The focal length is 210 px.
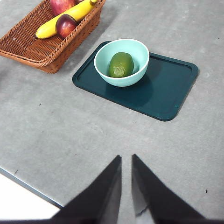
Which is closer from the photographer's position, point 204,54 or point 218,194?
point 218,194

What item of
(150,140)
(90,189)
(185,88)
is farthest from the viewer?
(185,88)

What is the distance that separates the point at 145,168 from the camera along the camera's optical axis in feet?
0.334

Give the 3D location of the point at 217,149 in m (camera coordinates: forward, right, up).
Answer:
(0.361, 0.186, -0.065)

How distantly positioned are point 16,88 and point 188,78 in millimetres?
414

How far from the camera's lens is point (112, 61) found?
1.520 feet

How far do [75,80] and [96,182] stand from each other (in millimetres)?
442

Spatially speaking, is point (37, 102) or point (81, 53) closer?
point (37, 102)

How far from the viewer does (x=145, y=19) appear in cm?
59.9

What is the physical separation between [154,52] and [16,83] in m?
0.358

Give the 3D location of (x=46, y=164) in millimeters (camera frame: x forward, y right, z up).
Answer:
(415, -124, -100)

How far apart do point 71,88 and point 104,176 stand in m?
0.433

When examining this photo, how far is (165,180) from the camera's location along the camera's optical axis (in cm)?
35.2

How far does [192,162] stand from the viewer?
35.8cm

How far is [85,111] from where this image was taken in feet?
1.525

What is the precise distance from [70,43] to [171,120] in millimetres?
315

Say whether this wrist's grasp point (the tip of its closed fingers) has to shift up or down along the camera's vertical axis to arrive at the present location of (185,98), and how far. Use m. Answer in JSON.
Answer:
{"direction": "up", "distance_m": 0.058}

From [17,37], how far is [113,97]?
0.333 meters

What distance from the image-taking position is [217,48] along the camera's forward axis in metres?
0.486

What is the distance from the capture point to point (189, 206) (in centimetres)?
7.2

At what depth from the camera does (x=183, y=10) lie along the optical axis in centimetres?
58.9

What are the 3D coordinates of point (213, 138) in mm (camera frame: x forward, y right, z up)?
(372, 185, -49)

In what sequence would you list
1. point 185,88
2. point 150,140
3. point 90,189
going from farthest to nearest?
1. point 185,88
2. point 150,140
3. point 90,189

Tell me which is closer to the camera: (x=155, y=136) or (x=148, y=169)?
(x=148, y=169)

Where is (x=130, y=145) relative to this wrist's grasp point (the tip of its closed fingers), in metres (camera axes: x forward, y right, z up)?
(0.277, 0.025, -0.035)

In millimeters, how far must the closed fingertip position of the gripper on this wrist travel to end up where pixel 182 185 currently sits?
261

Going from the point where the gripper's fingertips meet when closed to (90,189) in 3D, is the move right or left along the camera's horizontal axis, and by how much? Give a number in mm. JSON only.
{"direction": "left", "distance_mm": 18}
